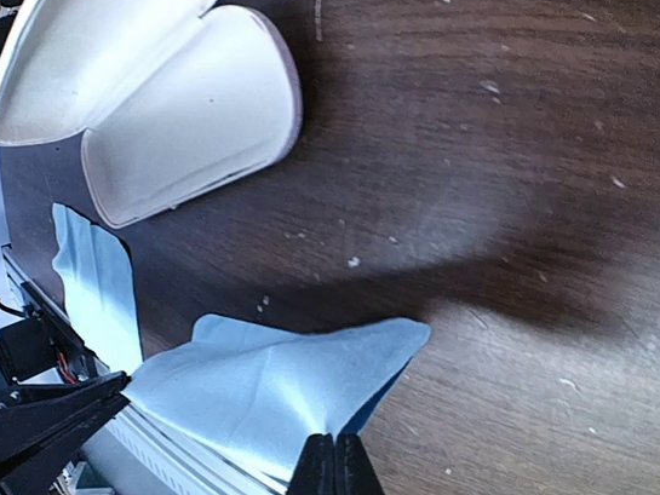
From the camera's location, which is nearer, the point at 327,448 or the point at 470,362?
the point at 327,448

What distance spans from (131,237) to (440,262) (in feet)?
0.612

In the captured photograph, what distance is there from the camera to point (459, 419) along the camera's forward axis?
141 millimetres

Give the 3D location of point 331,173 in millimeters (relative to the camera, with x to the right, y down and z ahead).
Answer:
(0, -26, 142)

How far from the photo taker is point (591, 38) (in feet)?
0.278

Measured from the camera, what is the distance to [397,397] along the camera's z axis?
15.4 centimetres

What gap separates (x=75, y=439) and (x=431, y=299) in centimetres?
15.6

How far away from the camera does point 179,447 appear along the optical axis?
0.922 feet

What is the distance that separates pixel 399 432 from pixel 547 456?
62 mm

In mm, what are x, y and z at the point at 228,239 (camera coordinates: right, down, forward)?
(-46, -4, 181)

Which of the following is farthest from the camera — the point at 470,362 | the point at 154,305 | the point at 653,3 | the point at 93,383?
the point at 154,305

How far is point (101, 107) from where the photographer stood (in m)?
0.181

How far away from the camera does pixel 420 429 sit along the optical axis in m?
0.152

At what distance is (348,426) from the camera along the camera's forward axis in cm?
9.4

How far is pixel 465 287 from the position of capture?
127 mm

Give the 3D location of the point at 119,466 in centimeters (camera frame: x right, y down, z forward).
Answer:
(-25.5, 27.0, 40.8)

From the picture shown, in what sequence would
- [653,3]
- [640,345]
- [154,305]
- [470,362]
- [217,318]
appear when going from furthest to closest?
[154,305] → [217,318] → [470,362] → [640,345] → [653,3]

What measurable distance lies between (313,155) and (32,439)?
164 millimetres

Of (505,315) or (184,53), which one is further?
(184,53)

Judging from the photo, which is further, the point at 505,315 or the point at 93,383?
the point at 93,383

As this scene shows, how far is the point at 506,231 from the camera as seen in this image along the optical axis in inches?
4.51
